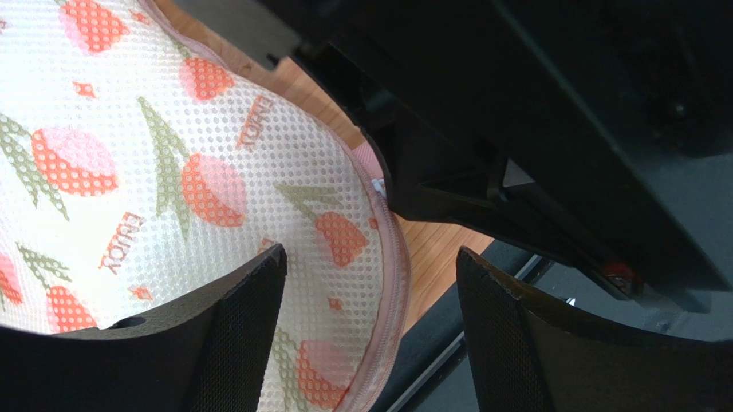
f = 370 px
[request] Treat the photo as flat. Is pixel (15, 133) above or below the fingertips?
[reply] above
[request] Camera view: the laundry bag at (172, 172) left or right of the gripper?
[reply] left
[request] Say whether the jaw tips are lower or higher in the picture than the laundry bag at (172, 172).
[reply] lower
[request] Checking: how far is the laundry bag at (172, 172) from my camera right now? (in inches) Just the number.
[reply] 5.5
